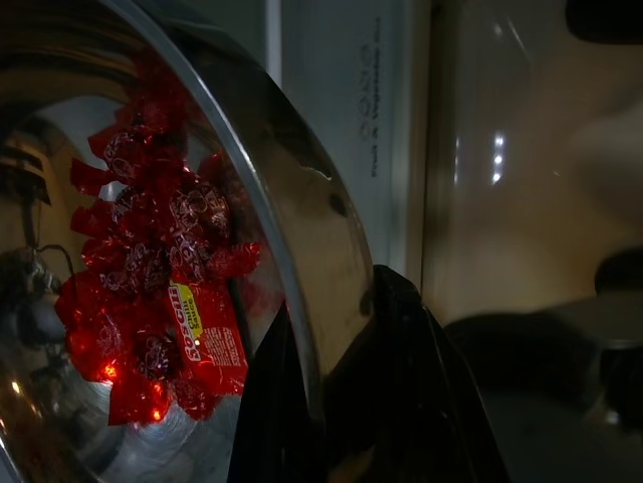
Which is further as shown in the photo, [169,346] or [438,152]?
[438,152]

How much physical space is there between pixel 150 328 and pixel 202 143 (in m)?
0.074

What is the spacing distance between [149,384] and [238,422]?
112mm

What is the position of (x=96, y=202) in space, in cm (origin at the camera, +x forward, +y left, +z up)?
(15.5, 8.7, 1.5)

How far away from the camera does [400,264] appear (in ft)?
1.791

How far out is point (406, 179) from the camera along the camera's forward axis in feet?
1.806

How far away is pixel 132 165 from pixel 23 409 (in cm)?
12.7

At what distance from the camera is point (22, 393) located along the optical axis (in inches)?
7.11

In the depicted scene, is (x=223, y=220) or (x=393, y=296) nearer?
(x=393, y=296)

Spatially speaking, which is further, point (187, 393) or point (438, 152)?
point (438, 152)

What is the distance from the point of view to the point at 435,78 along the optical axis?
0.616 m

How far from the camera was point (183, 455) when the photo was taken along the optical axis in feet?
0.522

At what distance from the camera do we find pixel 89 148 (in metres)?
0.148

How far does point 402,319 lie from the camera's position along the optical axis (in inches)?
2.85

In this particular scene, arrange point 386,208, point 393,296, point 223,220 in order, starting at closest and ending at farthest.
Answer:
point 393,296, point 223,220, point 386,208

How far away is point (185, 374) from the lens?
0.498 ft

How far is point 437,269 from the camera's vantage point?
61.9 centimetres

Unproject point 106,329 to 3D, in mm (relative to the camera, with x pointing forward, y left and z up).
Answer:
(159, 85, -34)

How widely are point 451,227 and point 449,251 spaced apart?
3.4cm

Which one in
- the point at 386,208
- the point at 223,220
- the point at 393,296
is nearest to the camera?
the point at 393,296

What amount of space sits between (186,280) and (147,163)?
41 millimetres

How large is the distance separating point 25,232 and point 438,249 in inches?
21.11

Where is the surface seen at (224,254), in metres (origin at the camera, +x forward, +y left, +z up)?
(0.132, 0.032, -0.004)
